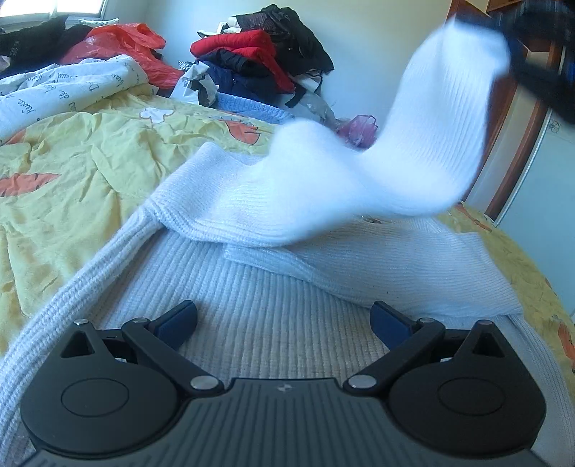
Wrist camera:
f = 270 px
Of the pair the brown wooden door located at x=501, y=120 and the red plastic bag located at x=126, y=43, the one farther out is the brown wooden door.
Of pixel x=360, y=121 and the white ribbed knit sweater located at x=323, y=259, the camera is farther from pixel x=360, y=121.
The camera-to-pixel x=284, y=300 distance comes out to 173 millimetres.
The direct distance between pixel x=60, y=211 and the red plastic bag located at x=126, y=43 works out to 774 millimetres.
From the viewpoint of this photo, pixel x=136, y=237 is 149 millimetres away.
